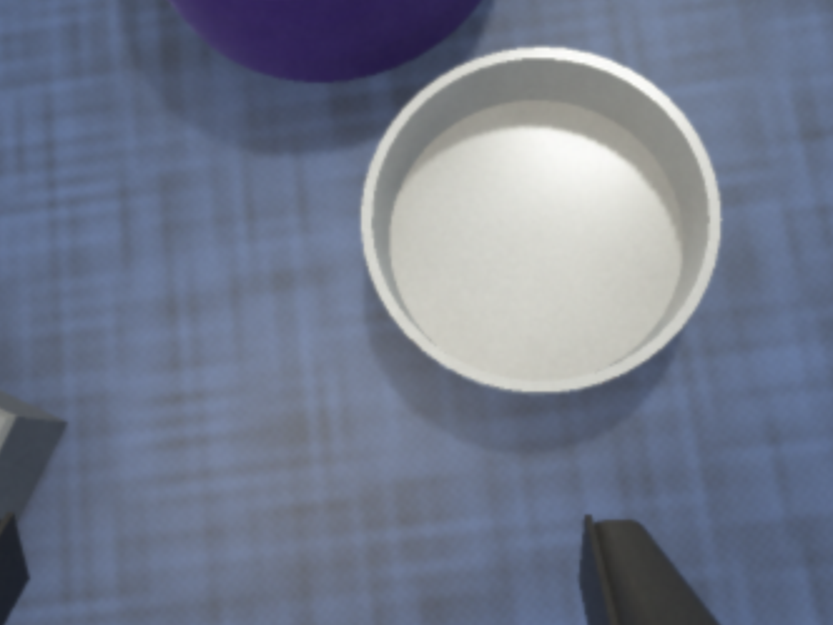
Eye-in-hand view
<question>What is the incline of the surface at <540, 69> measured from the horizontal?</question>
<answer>86 degrees.</answer>
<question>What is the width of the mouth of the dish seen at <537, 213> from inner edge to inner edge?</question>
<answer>1.9 inches.</answer>
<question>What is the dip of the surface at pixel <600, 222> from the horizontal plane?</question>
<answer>0 degrees.</answer>
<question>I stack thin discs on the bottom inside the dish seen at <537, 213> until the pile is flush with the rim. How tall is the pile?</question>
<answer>0.5 inches.</answer>
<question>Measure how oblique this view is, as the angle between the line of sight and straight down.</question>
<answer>11 degrees.</answer>
